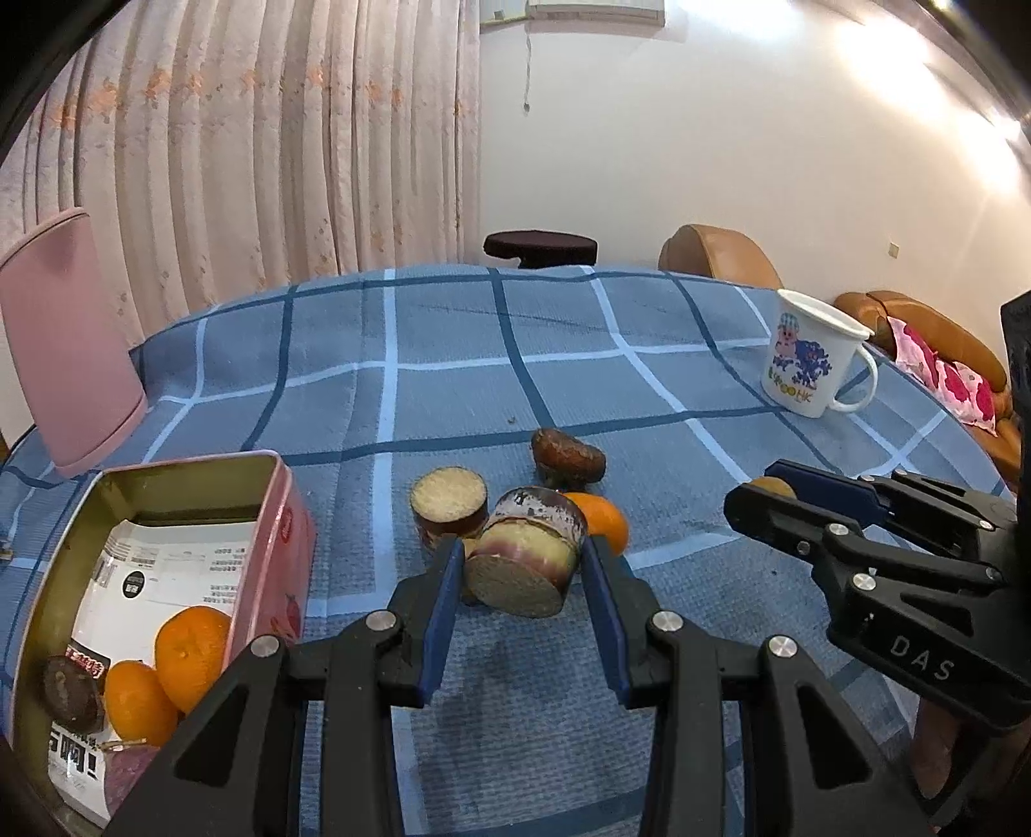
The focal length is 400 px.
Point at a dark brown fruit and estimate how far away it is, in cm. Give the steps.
Pixel: (567, 463)
Edges: (533, 459), (606, 459)
Apparent span = 606 - 533 = 73 px
Real span ≈ 3.7 cm
Depth = focal length * real span / apparent span = 400 * 3.7 / 73 = 20.3 cm
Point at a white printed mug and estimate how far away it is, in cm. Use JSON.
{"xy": [814, 341], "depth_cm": 25.5}
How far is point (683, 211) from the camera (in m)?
2.009
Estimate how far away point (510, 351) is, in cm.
33.7
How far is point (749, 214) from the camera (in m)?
1.892
